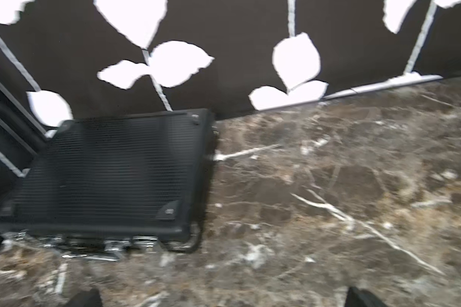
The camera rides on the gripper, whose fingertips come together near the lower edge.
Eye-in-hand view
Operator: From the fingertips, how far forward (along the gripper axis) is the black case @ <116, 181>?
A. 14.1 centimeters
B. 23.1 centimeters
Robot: B
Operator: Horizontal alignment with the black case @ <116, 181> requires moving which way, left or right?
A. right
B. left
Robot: B
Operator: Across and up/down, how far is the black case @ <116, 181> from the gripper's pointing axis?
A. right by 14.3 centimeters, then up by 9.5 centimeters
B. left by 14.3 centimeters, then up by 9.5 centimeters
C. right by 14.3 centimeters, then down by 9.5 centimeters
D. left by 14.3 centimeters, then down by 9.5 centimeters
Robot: D
